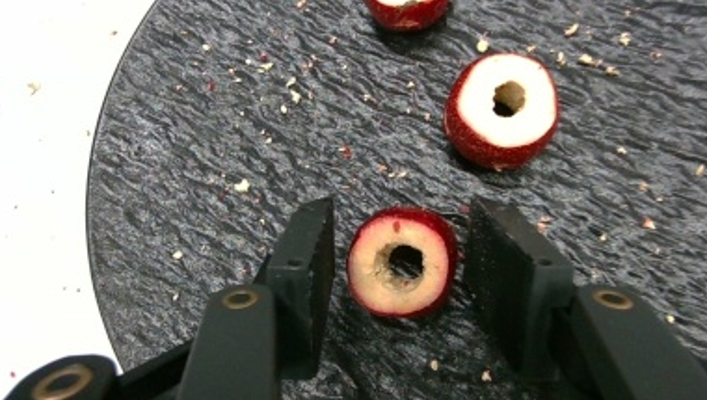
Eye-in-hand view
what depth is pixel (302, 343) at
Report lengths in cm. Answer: The depth is 7.2 centimetres.
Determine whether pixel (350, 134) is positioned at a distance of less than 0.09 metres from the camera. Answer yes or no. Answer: no
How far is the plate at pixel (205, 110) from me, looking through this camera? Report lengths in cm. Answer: Approximately 14.0 centimetres.
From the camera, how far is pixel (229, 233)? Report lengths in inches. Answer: Depth: 5.2 inches.
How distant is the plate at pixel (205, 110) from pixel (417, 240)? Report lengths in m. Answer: Somewhere around 0.087 metres.
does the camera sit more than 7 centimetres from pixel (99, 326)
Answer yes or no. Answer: yes
